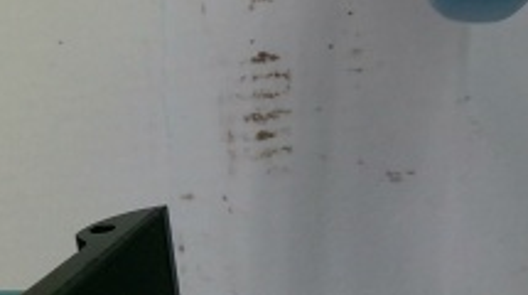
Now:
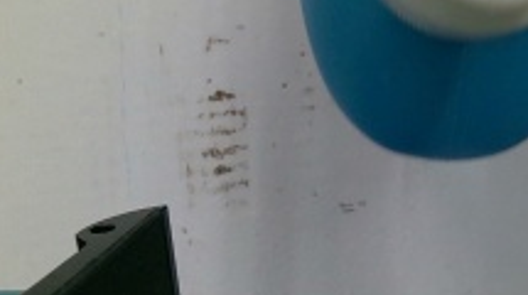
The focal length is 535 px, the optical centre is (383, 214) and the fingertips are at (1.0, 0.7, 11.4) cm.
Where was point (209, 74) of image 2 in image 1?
[252, 35]
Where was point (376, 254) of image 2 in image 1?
[425, 226]
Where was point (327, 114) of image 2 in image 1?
[376, 77]
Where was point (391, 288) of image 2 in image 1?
[439, 263]
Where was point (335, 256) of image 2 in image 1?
[381, 228]
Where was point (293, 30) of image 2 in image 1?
out of view
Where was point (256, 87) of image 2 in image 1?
[301, 48]
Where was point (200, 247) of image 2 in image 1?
[240, 215]
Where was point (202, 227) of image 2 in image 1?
[243, 195]
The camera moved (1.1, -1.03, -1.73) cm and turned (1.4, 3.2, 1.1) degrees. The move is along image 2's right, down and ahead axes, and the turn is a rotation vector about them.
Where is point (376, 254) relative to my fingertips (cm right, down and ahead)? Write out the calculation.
Same point in image 1: (425, 226)
Lens distortion: small
Corrected for the turn = (425, 226) rotated by (-1.4, -3.2, -1.1) degrees = (395, 239)
Parallax in x = 395 - 376 = 19 px
Pixels from centre = 395 - 383 = 12 px
Depth = (focal length × move right - pixels from centre × move ahead) / parallax = (535 × 1.1 - 12 × (-1.73)) / 19 = (588.5 - (-20.76)) / 19 = 609.26 / 19 = 32.1 cm
Right of the camera = (x - centre x) × depth / focal length = (376 - 383) × 32.1 / 535 = -0.4 cm
Down from the camera = (y - centre y) × depth / focal length = (254 - 214) × 32.1 / 535 = 2.4 cm
From the fingertips = (right, down, depth) - fingertips = (-0.4, 2.4, 32.1) - (1.0, 0.7, 11.4) = (-1.4, 1.7, 20.7) cm
Between the fingers? no
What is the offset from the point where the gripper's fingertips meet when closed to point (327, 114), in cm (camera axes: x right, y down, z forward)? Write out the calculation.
Same point in image 1: (376, 77)
Lens distortion: small
Corrected for the turn = (376, 77) rotated by (-1.4, -3.2, -1.1) degrees = (344, 91)
Parallax in y = 91 - 114 = -23 px
Pixels from centre = 91 - 214 = -123 px
Depth = (focal length × move down - pixels from centre × move ahead) / parallax = (535 × (-1.03) - (-123) × (-1.73)) / (-23) = (-551.05 - 212.79) / (-23) = -763.84 / (-23) = 33.2 cm
Right of the camera = (x - centre x) × depth / focal length = (327 - 383) × 33.2 / 535 = -3.5 cm
Down from the camera = (y - centre y) × depth / focal length = (114 - 214) × 33.2 / 535 = -6.2 cm
From the fingertips = (right, down, depth) - fingertips = (-3.5, -6.2, 33.2) - (1.0, 0.7, 11.4) = (-4.5, -6.9, 21.8) cm
Between the fingers? no
